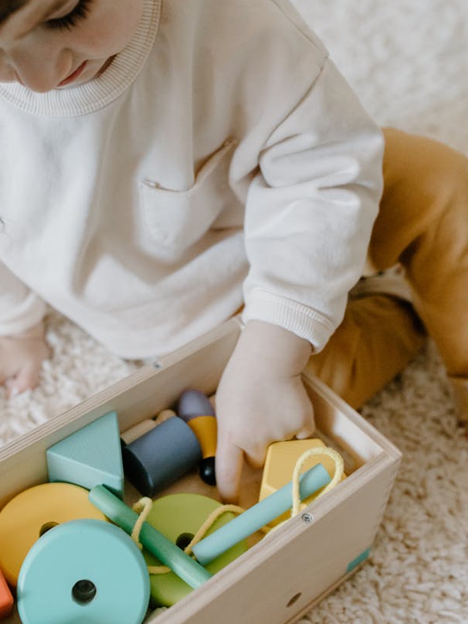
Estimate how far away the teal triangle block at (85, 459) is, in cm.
62.4
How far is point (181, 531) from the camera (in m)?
0.636
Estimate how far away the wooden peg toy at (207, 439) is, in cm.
69.7
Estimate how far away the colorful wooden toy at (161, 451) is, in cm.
66.4
